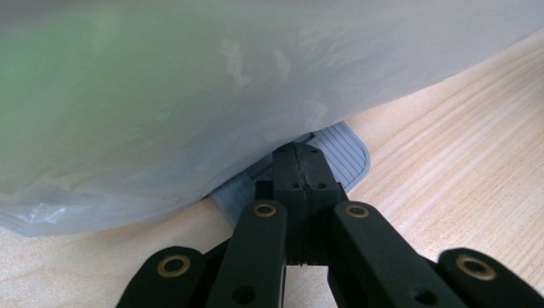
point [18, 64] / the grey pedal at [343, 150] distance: 0.136 meters
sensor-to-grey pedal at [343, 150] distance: 0.114 meters
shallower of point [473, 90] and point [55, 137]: point [55, 137]
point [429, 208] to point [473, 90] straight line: 0.101 meters
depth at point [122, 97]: 0.115 meters
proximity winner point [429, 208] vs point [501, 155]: point [429, 208]
